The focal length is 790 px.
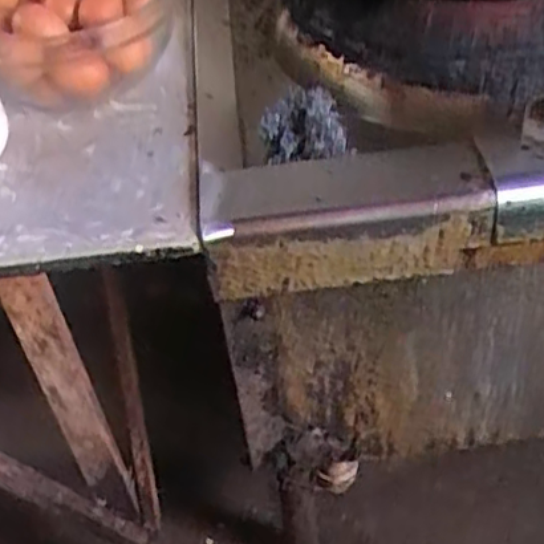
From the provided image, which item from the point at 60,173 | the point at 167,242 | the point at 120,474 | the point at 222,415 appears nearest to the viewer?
the point at 167,242

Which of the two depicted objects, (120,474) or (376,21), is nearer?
(376,21)

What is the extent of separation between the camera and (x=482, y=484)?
133.1cm

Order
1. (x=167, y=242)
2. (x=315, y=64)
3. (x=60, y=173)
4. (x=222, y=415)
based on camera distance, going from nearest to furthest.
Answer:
1. (x=167, y=242)
2. (x=60, y=173)
3. (x=315, y=64)
4. (x=222, y=415)

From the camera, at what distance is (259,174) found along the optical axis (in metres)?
0.68

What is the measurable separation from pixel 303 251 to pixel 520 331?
0.28m

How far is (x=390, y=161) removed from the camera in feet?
2.25

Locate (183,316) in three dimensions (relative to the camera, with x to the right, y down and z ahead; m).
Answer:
(-0.149, 0.075, 1.337)

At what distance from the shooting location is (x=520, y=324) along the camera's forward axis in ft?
2.58

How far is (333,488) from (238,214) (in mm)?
520

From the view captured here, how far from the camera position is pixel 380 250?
0.65 metres

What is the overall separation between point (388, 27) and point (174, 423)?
2.805 ft

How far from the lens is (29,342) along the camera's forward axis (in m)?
0.80

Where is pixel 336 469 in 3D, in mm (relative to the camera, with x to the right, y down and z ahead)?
(83, 254, 1020)

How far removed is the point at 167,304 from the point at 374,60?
2.130 ft

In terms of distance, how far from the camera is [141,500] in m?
1.03

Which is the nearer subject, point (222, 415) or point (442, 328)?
point (442, 328)

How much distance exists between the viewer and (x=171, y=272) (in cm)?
132.4

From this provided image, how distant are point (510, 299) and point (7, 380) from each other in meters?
1.07

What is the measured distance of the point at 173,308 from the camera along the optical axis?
1346 millimetres

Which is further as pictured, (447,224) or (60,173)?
(60,173)

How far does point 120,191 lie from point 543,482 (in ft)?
3.05

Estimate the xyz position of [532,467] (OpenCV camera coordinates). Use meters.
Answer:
(0.427, 0.320, 1.298)
